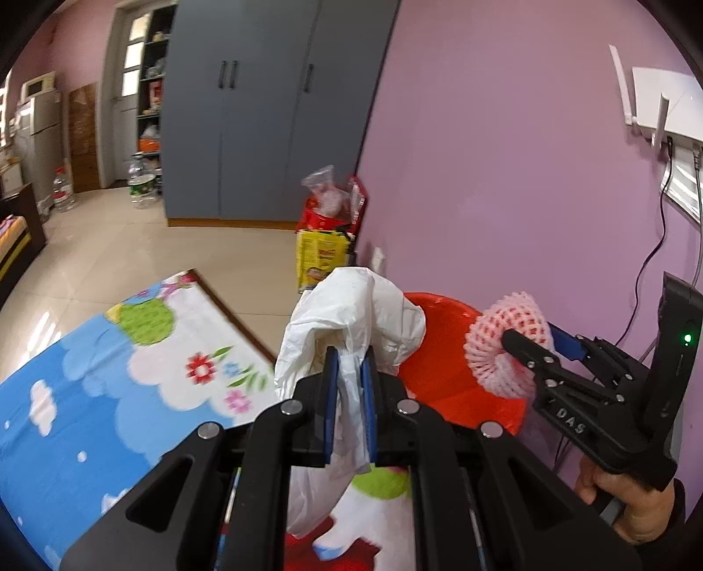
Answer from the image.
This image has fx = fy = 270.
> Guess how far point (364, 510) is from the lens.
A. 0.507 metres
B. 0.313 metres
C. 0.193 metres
C
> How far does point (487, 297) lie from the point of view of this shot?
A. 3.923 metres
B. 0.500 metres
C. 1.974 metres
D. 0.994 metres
B
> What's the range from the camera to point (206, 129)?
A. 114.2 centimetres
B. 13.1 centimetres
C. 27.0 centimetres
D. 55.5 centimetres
A
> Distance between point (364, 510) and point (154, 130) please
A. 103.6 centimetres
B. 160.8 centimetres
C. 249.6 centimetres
C
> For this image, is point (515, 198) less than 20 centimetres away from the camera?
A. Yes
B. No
B
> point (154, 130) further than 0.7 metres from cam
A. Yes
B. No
A
